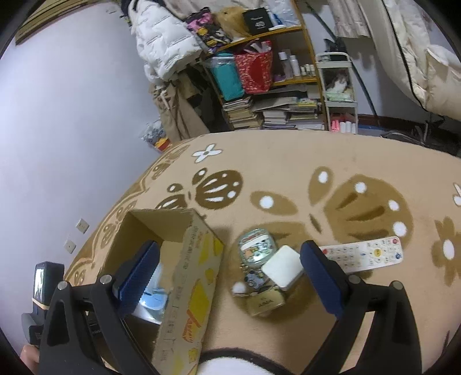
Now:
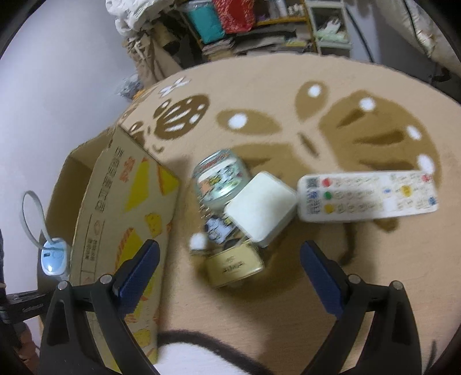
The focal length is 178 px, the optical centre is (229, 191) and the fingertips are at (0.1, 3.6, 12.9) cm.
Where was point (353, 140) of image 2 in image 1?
[347, 218]
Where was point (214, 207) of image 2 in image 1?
[253, 266]
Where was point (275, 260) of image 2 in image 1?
[292, 297]
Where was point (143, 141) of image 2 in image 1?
[186, 204]
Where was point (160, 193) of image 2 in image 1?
[214, 254]
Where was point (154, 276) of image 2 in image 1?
[206, 310]
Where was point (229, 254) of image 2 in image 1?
[262, 295]
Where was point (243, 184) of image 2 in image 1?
[273, 252]
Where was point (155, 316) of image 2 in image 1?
[202, 339]
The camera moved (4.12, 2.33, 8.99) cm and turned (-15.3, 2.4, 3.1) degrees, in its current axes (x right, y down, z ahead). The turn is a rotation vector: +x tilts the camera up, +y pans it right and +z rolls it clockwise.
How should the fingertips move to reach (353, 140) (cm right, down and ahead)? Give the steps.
Same point in image 1: (347, 218)
Lens distortion: too large to triangulate
Estimated depth ≈ 14.8 cm
Right of the camera ≈ 13.1 cm
Down from the camera ≈ -5.4 cm
Offset = (right, down, depth) - fingertips = (13.1, -5.4, 14.8) - (0.1, 3.6, 12.9) = (13.0, -9.0, 1.9) cm
Between the fingers? no
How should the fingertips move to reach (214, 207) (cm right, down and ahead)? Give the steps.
Same point in image 1: (253, 266)
Lens distortion: too large to triangulate
Estimated depth ≈ 16.3 cm
Right of the camera = (x - centre x) * depth / focal length = (214 - 229) * 16.3 / 178 = -1.4 cm
Down from the camera = (y - centre y) * depth / focal length = (207 - 191) * 16.3 / 178 = 1.5 cm
Offset = (right, down, depth) - fingertips = (-1.4, 1.5, 16.3) - (0.1, 3.6, 12.9) = (-1.5, -2.1, 3.4) cm
Between the fingers? no
